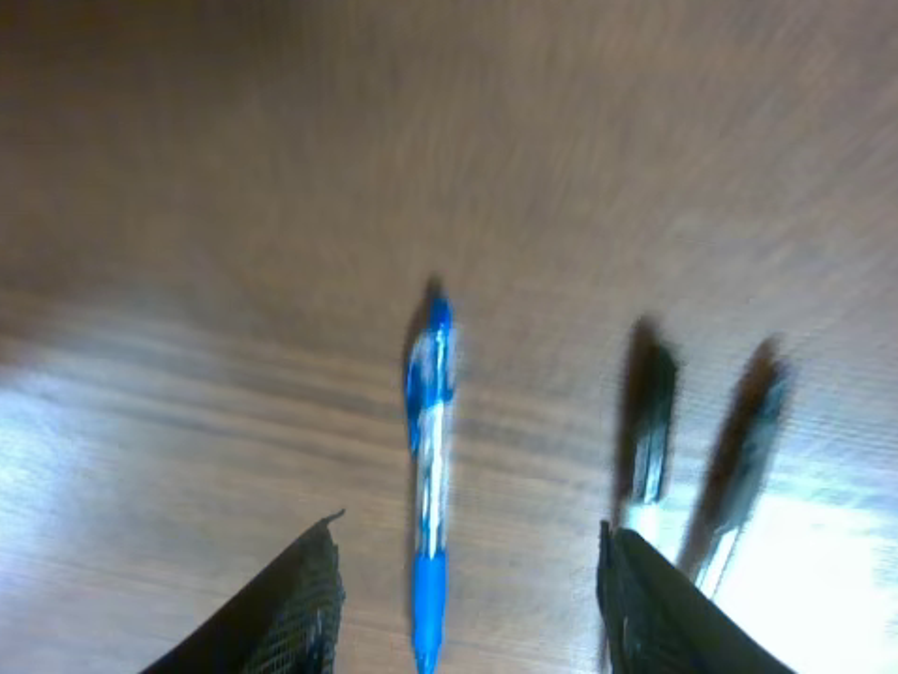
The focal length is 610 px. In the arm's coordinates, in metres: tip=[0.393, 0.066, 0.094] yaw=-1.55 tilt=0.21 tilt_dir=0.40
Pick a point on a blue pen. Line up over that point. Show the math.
Blue pen: at (431, 357)
Going straight down, the gripper lands at: (501, 363)
Error right in the image ≈ -0.023 m
Error up in the image ≈ 0.001 m
Image right, in the arm's axes = (cos(yaw), sin(yaw)) = (cos(-1.55), sin(-1.55)) = (0.021, -1.000)
Image up, in the arm's axes = (-sin(yaw), cos(yaw)) = (1.000, 0.021)
Move = error right * image right + error up * image up = -0.023 * (0.021, -1.000) + 0.001 * (1.000, 0.021) = (0.001, 0.023) m
Goal = tip + move = (0.393, 0.066) + (0.001, 0.023) = (0.394, 0.089) m
Distance to move = sqrt(0.001^2 + 0.023^2) = 0.023 m
Already lined up (within 0.02 m)? 0.023 >= 0.02, so no
